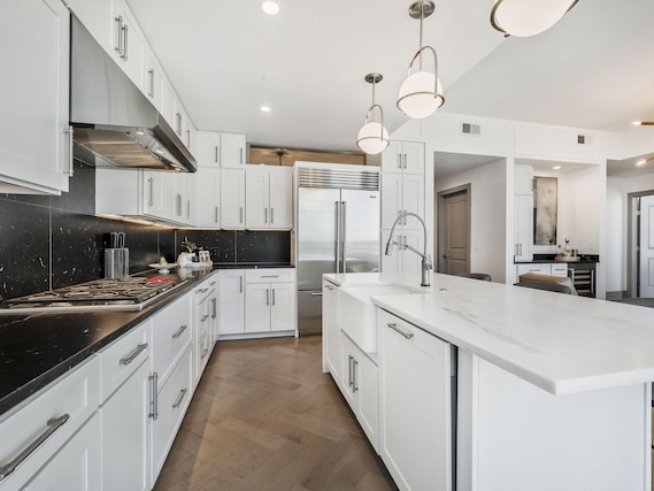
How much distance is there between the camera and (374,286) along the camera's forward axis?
7.52ft

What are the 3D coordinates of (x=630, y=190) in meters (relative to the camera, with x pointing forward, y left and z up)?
(5.79, -5.83, 1.06)

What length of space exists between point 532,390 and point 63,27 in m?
2.14

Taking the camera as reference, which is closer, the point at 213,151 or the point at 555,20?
the point at 555,20

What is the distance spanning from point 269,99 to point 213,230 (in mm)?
1981

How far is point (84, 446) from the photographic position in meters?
0.91

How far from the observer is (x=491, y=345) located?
815mm

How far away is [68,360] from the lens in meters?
0.81

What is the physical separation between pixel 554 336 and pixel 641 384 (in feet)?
1.31

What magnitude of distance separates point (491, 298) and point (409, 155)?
3.21 metres

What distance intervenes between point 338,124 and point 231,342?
2920mm

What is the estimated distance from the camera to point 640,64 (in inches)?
119

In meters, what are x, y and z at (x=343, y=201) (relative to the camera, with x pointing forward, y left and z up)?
(3.98, -0.21, 0.55)

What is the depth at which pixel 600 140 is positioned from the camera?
194 inches

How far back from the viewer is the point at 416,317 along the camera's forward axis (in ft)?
3.72

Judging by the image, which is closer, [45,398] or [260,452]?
[45,398]

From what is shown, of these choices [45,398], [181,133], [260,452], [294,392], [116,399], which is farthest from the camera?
[181,133]

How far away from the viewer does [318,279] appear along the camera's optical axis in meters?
3.99

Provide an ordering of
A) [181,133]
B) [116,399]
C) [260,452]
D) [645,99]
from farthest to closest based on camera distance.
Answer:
[645,99] → [181,133] → [260,452] → [116,399]

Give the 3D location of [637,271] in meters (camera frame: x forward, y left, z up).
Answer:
(5.71, -5.87, -0.50)

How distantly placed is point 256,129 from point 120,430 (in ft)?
11.6

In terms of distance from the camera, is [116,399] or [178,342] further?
[178,342]

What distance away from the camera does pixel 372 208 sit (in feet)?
13.4
